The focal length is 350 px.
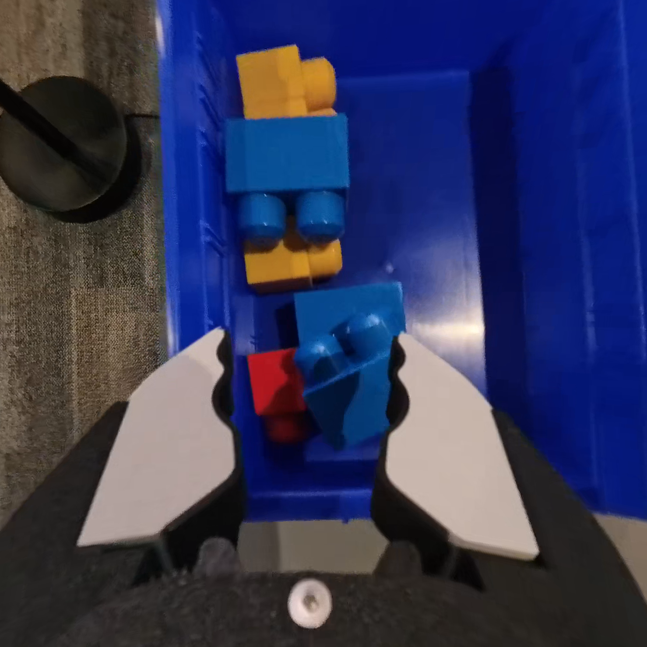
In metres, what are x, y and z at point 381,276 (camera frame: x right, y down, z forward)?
(0.039, -0.030, 0.246)

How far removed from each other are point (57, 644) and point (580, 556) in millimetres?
79

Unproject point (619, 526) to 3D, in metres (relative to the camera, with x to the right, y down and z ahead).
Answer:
(0.196, 0.136, 0.226)

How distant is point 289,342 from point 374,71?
0.193 m

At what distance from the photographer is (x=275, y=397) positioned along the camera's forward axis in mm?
204

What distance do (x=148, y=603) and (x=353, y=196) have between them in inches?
9.72

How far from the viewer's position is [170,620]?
4.2 cm

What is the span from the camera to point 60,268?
1.023 meters

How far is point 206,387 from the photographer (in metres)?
0.093

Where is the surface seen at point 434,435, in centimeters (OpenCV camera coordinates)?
(2.6, 2.7, 8.0)

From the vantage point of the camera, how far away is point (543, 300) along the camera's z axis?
0.740ft

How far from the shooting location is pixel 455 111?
0.261 metres

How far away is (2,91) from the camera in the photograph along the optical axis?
79.6 cm

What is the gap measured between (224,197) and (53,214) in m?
1.092

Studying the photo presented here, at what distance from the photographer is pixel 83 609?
0.046 metres

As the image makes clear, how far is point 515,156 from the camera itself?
0.837 feet

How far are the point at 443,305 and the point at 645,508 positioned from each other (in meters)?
0.145
